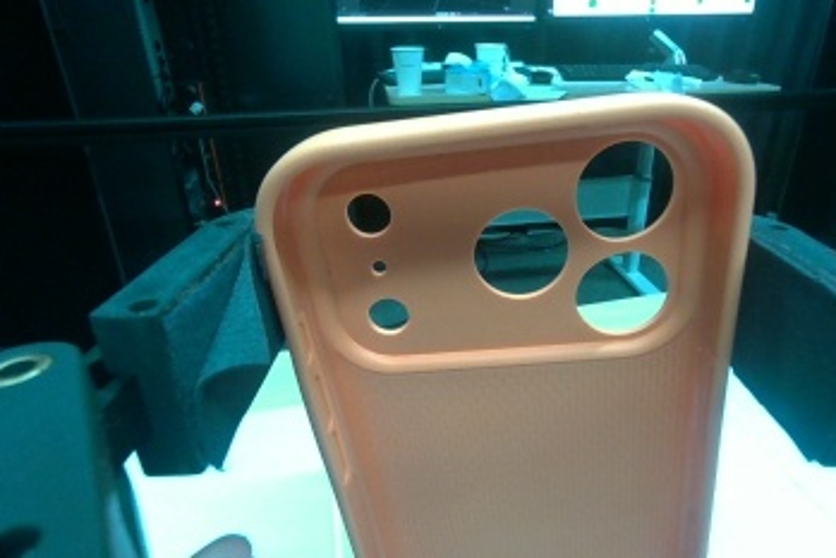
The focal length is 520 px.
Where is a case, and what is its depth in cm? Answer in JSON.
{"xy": [516, 379], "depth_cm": 9.6}
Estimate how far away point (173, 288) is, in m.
0.071
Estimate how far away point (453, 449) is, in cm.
10.2
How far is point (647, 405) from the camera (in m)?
0.097
